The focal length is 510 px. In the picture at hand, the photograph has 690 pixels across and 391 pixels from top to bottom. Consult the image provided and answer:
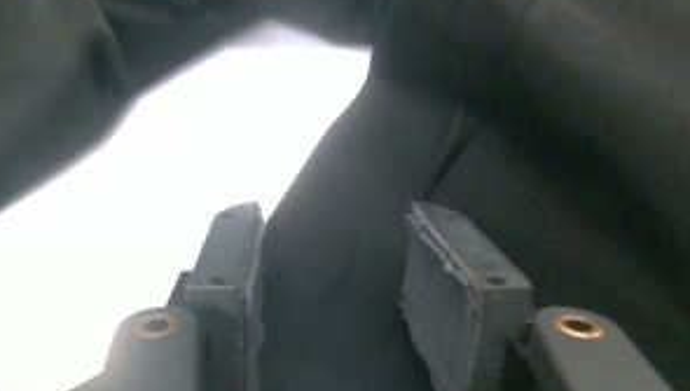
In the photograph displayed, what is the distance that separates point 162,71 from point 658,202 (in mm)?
145

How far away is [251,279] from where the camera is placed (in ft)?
0.241

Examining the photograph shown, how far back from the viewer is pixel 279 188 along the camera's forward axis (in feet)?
0.460

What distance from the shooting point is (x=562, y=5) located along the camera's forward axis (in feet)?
0.516

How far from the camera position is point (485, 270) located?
77 millimetres

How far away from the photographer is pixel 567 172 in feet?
0.430

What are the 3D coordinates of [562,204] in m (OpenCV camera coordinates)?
(0.051, 0.002, 0.128)

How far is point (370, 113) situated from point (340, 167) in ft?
0.075

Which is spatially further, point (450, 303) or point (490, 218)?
point (490, 218)

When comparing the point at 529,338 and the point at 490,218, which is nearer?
the point at 529,338

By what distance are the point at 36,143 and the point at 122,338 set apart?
0.119 meters

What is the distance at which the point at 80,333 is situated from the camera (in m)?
0.125

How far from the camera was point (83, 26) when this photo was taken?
6.35 inches

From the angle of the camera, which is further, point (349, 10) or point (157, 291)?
point (349, 10)

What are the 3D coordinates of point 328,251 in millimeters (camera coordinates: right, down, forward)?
(-4, 13, 121)

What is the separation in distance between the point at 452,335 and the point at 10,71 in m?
0.163

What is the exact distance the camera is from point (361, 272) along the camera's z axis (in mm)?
118
